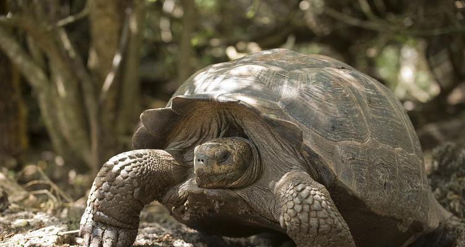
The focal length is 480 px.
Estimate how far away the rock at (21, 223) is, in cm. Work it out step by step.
Edge pixels: (11, 223), (29, 223)
True size ~ 11.6 cm
Size in pixels = 29 - 11 = 18 px
Distance = focal length * true size / size in pixels = 480 * 11.6 / 18 = 309.3 cm
